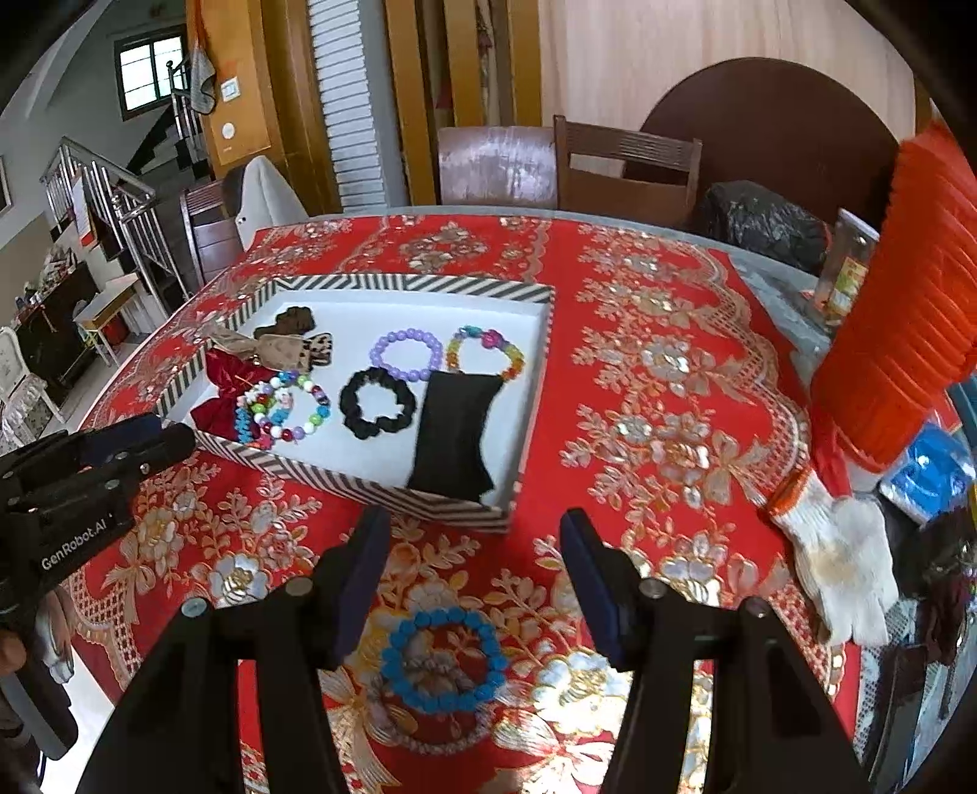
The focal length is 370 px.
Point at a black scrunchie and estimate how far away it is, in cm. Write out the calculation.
Pixel: (351, 409)
Edges: (342, 412), (411, 391)
Span in pixels = sqrt((411 - 342)**2 + (412 - 391)**2) = 72 px
True span ~ 5.5 cm
Depth = focal length * true span / span in pixels = 370 * 5.5 / 72 = 28.3 cm
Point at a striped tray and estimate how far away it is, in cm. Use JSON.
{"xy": [422, 506], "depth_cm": 19.9}
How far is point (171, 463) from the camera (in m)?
0.139
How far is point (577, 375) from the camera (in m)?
0.295
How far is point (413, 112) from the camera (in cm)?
83.0
